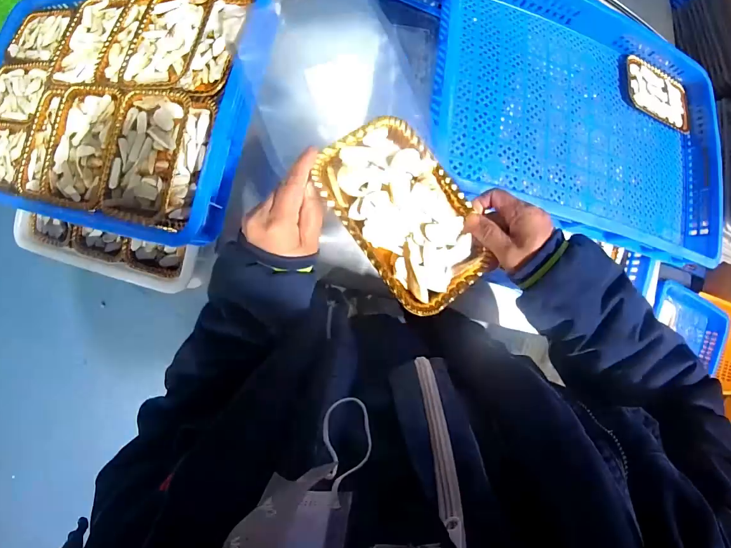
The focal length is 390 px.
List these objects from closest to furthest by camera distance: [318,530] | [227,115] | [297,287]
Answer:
[318,530] → [297,287] → [227,115]

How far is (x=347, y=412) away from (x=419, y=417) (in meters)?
0.045

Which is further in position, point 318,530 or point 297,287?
point 297,287

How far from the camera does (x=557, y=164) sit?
1.863ft

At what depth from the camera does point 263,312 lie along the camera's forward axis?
34.6 cm

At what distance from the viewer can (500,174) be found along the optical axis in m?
0.555

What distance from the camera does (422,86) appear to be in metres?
0.643

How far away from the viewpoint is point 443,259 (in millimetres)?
386

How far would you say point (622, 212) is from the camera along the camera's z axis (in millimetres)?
574

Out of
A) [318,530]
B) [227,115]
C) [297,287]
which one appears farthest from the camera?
[227,115]

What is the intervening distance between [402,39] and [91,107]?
1.811ft

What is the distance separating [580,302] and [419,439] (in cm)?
19.2

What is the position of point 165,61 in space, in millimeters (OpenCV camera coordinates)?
(-276, -299, 437)

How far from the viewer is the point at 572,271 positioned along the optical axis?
1.009 feet

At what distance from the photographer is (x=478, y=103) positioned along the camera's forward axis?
0.550 metres

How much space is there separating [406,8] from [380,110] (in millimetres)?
241

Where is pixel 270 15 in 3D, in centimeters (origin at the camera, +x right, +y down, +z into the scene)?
(-12.9, -37.3, 46.3)

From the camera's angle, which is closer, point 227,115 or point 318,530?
point 318,530

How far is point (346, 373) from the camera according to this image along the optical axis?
313mm

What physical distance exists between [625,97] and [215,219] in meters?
0.769

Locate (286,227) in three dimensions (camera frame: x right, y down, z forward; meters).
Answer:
(-0.071, -0.042, 0.345)

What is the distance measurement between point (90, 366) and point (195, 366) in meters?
1.161
